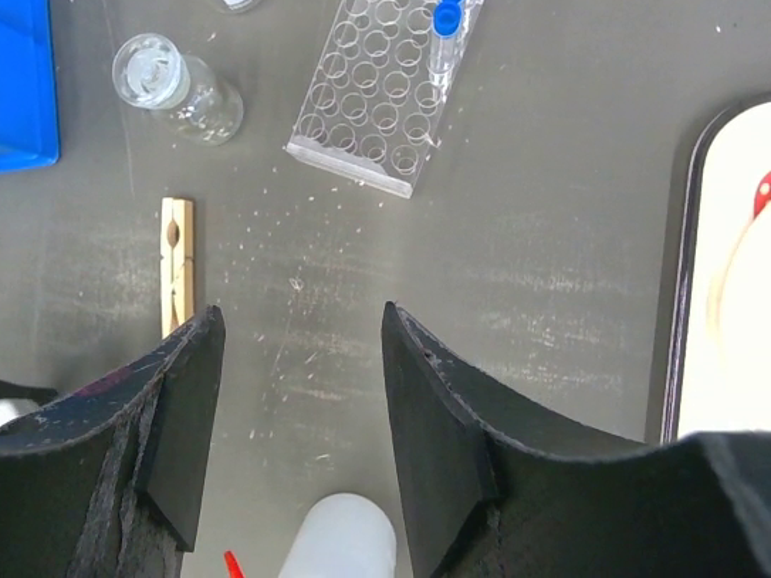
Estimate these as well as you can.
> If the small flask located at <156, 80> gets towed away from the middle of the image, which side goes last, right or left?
right
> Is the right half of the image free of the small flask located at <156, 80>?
yes
